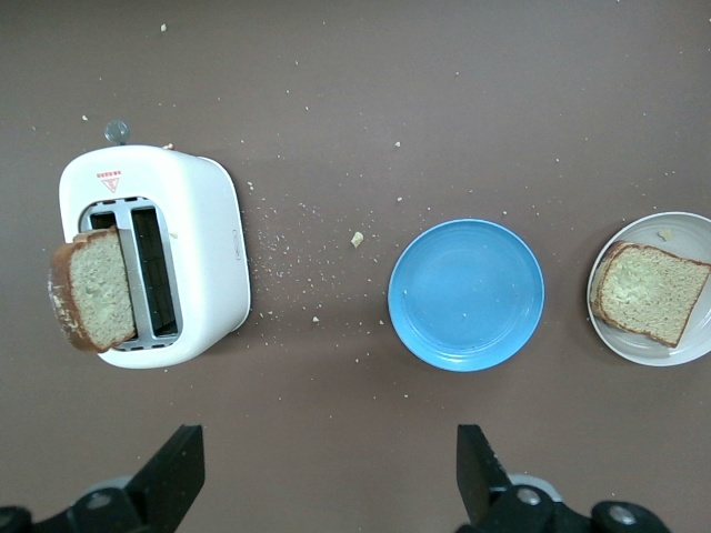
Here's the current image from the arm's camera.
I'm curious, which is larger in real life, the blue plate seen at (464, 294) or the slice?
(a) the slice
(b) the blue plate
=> (b)
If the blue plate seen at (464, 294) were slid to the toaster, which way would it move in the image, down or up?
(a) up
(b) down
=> (a)
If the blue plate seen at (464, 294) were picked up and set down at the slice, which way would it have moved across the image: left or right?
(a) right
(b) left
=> (b)
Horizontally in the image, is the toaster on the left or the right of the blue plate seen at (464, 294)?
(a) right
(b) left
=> (b)
